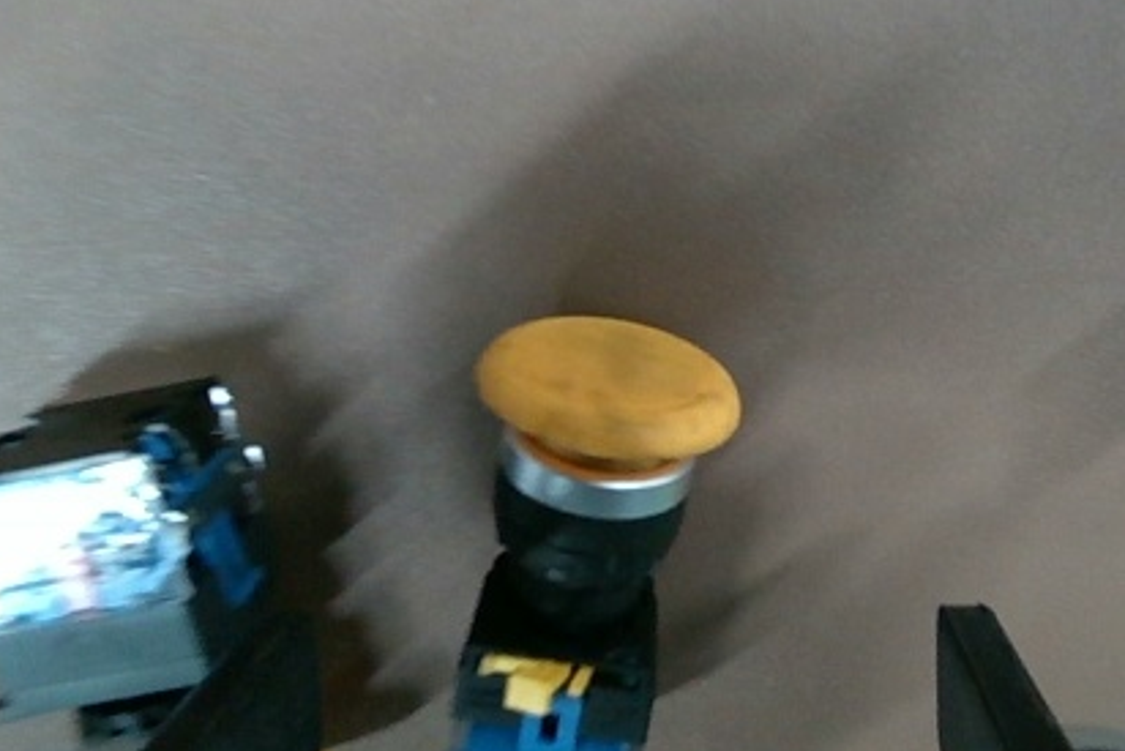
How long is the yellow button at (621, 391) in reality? About 3.9 centimetres
